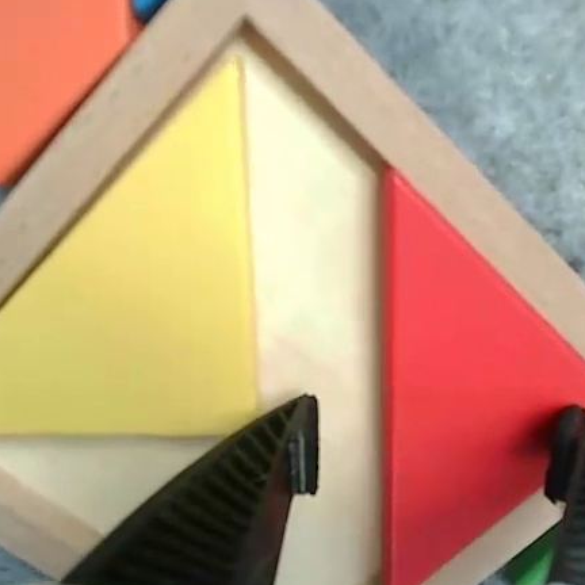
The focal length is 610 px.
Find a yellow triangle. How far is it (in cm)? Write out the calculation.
Position in the image: (127, 333)
Endpoints: (64, 239), (255, 410)
Size in the image = sqrt((255 - 64)^2 + (410 - 239)^2) = 256 px
Physical size: about 4.5 cm
Distance from the camera = focal length * physical size / size in the image = 610 * 4.5 / 256 = 10.7 cm
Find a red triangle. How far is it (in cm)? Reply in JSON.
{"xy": [480, 373], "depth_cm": 11.5}
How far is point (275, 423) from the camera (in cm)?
11.2
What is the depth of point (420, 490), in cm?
12.5
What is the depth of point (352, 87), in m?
0.10
